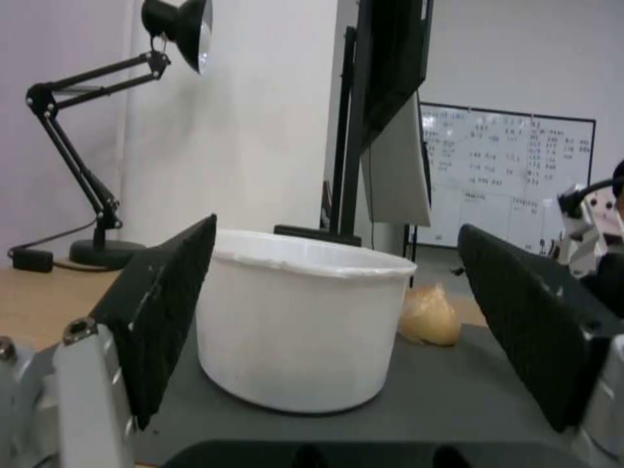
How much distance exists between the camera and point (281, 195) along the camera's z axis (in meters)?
0.85

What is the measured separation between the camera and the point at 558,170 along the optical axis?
9.281 feet

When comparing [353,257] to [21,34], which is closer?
[353,257]

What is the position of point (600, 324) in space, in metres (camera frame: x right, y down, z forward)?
(0.074, 0.018, 0.080)

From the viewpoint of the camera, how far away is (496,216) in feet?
9.36

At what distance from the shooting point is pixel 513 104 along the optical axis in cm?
284.3

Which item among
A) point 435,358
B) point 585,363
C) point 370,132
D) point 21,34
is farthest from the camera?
point 370,132

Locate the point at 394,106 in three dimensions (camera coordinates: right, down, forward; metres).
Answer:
(0.252, -0.289, 0.954)

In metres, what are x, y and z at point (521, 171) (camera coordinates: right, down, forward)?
(1.900, -0.420, 2.829)

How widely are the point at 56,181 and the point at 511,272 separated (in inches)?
40.09

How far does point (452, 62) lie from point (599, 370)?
326.1 centimetres

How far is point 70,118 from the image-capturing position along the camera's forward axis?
800 millimetres

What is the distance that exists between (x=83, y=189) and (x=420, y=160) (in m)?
1.58

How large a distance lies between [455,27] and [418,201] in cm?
176.1

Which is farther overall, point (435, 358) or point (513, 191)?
point (513, 191)

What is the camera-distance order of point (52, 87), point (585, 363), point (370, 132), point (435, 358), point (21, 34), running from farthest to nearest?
1. point (370, 132)
2. point (21, 34)
3. point (52, 87)
4. point (435, 358)
5. point (585, 363)

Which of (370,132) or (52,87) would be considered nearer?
(52,87)

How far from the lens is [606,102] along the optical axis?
2829 millimetres

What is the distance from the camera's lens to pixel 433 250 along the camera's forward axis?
2920 millimetres

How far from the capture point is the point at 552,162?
2.82 meters

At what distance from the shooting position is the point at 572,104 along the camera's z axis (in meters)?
2.83

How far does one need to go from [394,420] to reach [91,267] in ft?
1.97

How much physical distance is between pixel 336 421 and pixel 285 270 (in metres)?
0.10
